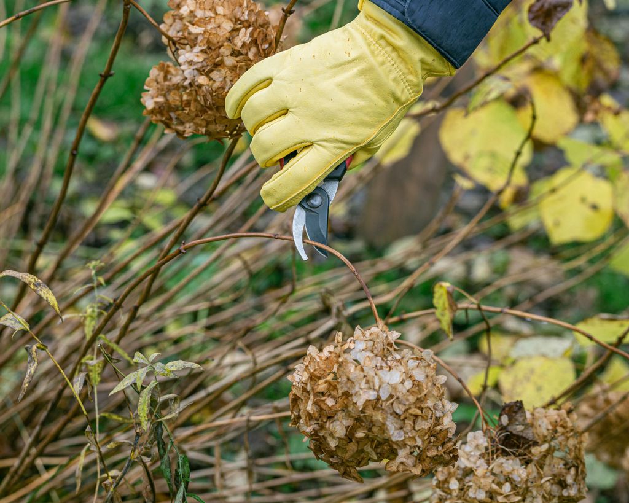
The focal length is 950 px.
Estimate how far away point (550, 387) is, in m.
0.93
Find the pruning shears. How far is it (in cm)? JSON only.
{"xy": [316, 209], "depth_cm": 77.0}
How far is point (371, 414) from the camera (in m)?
0.65
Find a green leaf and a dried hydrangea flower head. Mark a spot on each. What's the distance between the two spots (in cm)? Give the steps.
Green leaf: pixel (163, 455), depth ≈ 69.9 cm
Dried hydrangea flower head: pixel (373, 406), depth ≈ 64.9 cm
Difference in the image plane ≈ 15.8 cm
Depth difference = 69.9 - 64.9 = 5.0 cm
Straight-line distance = √(difference in the image plane² + depth difference²) = √(15.8² + 5.0²) = 16.6 cm
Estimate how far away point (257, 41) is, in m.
0.76
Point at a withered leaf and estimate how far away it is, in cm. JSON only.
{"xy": [445, 306], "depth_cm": 79.2}
